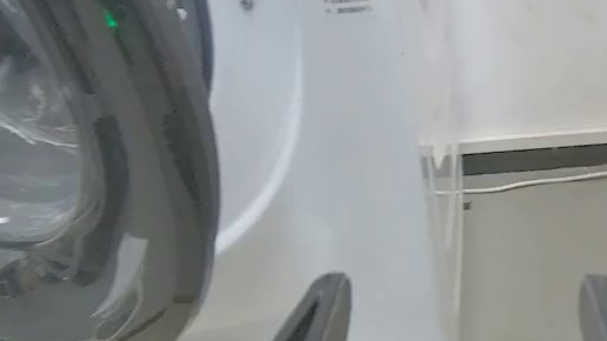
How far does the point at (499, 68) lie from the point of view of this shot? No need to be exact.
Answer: About 0.92 metres
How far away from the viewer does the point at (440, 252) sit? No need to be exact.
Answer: About 0.51 metres
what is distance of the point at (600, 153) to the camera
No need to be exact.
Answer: About 0.94 metres
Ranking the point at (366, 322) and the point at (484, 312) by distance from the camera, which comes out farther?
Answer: The point at (484, 312)
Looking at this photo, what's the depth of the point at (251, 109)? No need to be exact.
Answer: About 0.46 metres
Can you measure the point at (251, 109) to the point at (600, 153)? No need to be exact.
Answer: About 0.72 metres
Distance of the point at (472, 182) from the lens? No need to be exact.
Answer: About 1.01 metres
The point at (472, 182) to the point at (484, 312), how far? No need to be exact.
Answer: About 0.33 metres
